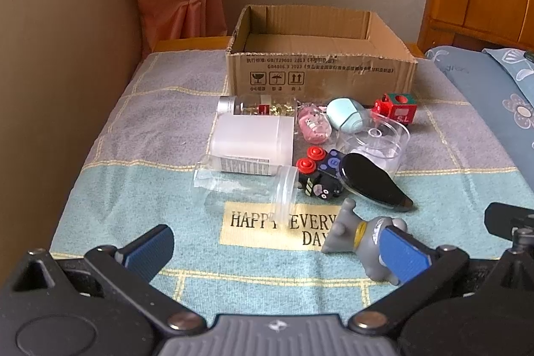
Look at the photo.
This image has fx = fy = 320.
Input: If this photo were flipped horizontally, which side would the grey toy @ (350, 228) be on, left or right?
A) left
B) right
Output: A
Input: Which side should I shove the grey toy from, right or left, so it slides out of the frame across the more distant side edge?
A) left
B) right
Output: B
